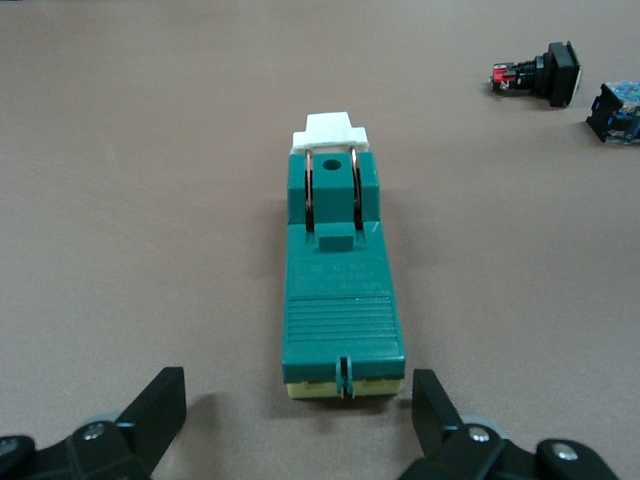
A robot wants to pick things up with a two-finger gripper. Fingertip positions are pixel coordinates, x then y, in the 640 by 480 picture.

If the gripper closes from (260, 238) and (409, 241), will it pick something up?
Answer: Yes

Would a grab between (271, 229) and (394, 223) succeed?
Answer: Yes

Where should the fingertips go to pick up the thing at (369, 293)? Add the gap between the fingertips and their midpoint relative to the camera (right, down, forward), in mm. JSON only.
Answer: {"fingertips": [[266, 253], [402, 247]], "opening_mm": 64, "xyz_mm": [5, 3, 184]}

